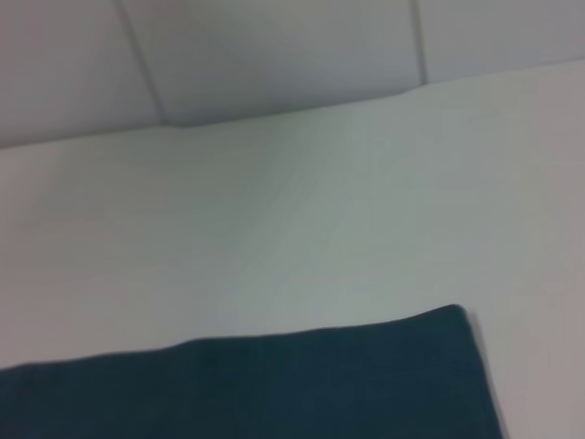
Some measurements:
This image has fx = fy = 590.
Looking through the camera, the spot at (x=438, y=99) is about 751 mm away.
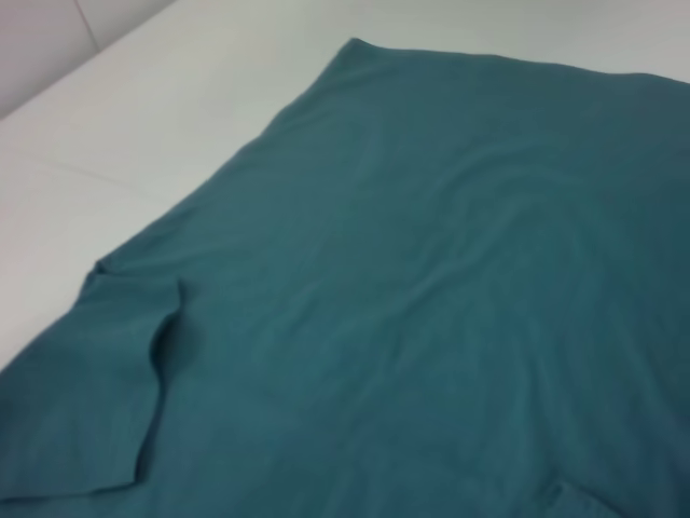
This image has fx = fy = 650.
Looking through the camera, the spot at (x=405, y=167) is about 584 mm away.
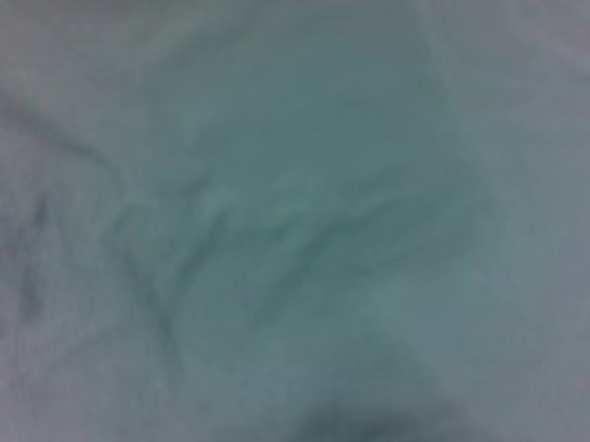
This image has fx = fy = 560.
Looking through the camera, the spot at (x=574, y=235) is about 310 mm away.
